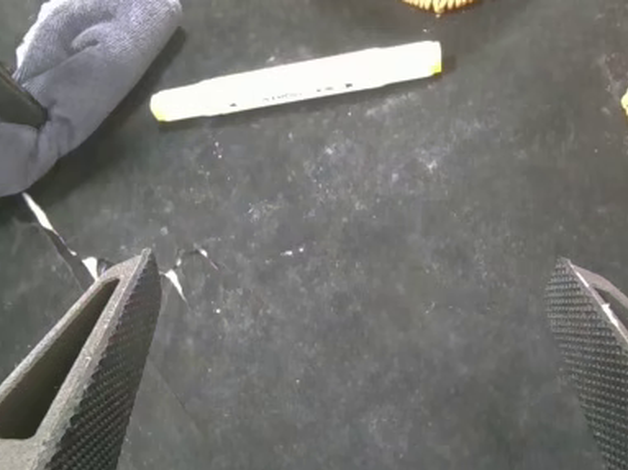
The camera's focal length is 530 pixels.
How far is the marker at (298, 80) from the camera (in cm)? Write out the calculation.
Physical span ≈ 15.4 cm
Edge pixels: (150, 107), (441, 56)
Apparent span = √((441 − 150)² + (107 − 56)²) = 295 px
Distance from the camera = focal length × physical span ÷ apparent span = 530 × 15.4 ÷ 295 = 27.7 cm
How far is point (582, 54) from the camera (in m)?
0.245
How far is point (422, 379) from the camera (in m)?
0.206
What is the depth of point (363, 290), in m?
0.226
